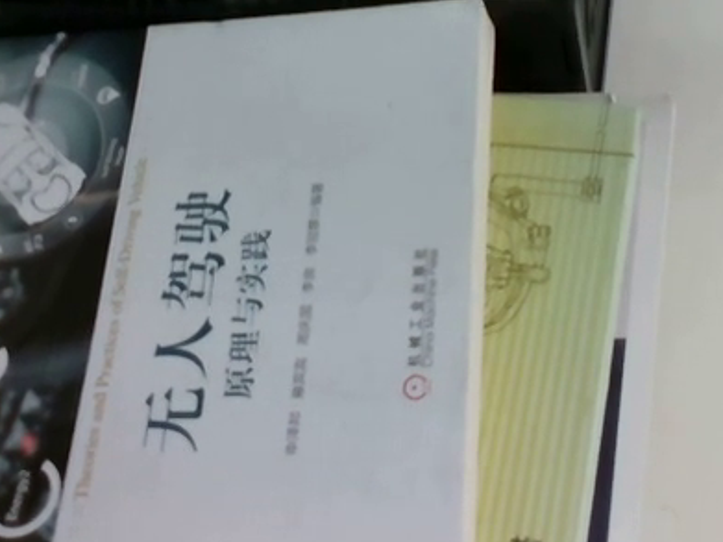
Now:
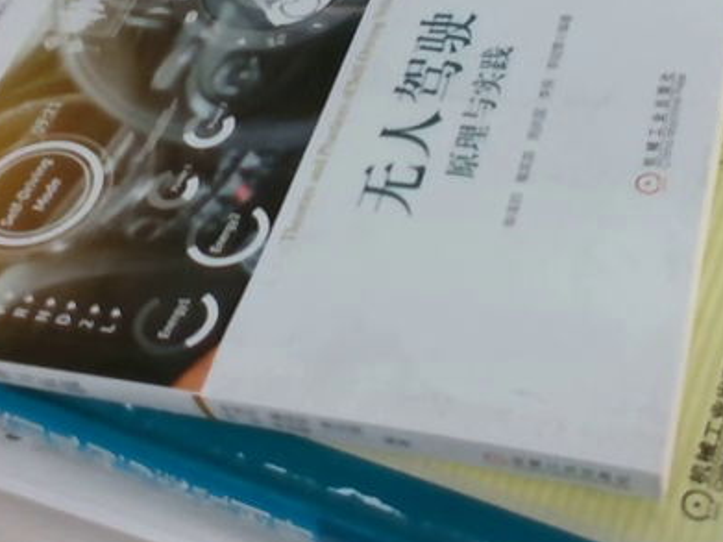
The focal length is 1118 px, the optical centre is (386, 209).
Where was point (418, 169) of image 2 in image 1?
[197, 393]
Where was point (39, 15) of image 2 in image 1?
out of view
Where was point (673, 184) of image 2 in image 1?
[438, 384]
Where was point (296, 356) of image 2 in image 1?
out of view
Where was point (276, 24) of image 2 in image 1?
[30, 223]
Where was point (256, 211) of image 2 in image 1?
[44, 465]
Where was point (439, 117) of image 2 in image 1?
[209, 326]
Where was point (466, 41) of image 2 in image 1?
[224, 226]
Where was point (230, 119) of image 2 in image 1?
[2, 351]
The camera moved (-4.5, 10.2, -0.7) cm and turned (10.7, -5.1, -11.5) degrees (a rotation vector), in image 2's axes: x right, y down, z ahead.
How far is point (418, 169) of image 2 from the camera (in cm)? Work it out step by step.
In image 1: (197, 393)
Lens distortion: small
Without the rotation = (197, 393) rotated by (-10.7, 5.1, 11.5) degrees = (236, 578)
Parallax in y = 578 - 169 = 409 px
Pixels from centre = 578 - 209 = 369 px
Depth = (focal length · move down - pixels from centre · move ahead) / parallax = (1118 · 10.2 - 369 · (-0.7)) / 409 = (11403.6 - (-258.3)) / 409 = 11661.9 / 409 = 28.5 cm
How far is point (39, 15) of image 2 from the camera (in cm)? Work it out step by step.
In image 1: out of view, so can't triangulate
Depth ≈ 36.1 cm
